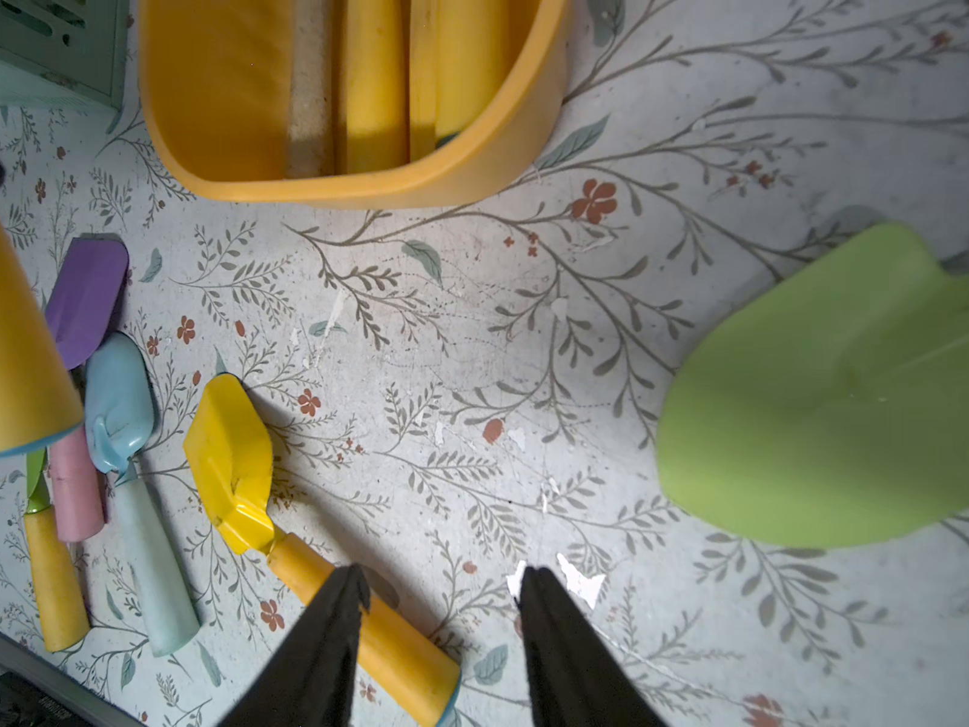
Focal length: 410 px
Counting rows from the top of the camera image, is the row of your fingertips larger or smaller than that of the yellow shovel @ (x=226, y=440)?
Larger.
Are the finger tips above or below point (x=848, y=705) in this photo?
Above.
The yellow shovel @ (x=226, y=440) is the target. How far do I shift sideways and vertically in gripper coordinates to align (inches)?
Left 4.4 inches; down 1.6 inches.
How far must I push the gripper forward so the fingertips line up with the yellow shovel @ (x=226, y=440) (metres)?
0.106 metres.
